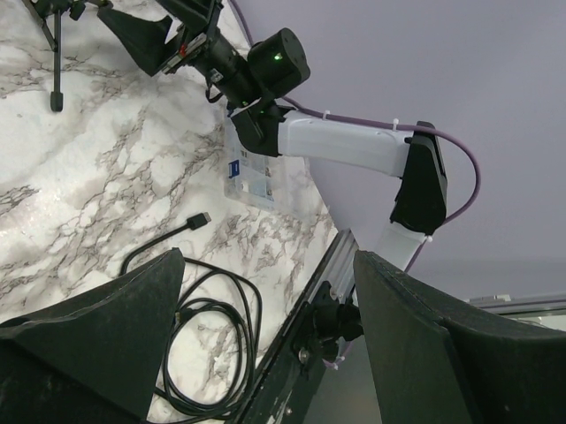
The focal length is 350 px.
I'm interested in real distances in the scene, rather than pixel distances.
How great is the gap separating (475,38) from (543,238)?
44.4cm

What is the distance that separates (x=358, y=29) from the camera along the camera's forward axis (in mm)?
695

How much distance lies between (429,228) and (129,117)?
16.99 inches

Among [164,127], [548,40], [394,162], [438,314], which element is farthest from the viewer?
[548,40]

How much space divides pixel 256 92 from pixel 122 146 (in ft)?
0.640

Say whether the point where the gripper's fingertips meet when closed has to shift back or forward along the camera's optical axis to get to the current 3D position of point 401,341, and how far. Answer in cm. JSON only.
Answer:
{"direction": "back", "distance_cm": 5.7}

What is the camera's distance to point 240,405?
502 mm

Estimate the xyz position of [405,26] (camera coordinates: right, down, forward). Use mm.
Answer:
(231, -365, 660)

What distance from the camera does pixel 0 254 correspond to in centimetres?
32.0

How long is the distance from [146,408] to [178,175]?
0.439 m

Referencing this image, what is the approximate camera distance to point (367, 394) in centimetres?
80.1

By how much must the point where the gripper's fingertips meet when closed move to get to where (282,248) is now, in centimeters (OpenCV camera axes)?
(0.1, 4.5, 53.3)

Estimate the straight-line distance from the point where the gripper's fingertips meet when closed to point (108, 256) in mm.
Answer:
322

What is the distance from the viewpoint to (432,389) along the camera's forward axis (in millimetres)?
73

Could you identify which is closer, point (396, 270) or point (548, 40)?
point (396, 270)

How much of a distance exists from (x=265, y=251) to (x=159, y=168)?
0.800 ft

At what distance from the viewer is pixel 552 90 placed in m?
0.607

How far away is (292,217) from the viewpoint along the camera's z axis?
735 millimetres

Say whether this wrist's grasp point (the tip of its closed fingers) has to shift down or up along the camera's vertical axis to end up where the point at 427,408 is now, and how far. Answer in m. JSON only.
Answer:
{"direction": "down", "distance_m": 0.025}

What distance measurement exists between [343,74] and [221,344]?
59.3cm

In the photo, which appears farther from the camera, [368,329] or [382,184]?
[382,184]

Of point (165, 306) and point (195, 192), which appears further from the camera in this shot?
point (195, 192)

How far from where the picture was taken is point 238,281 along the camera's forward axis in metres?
0.547

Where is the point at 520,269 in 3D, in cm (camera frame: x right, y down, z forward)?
(54.4, 12.4, 79.3)

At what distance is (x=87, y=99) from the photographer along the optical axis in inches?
16.80

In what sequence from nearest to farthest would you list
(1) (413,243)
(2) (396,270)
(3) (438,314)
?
(3) (438,314), (2) (396,270), (1) (413,243)

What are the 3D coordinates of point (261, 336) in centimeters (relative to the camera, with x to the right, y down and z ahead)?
(-4.0, 19.9, 57.5)
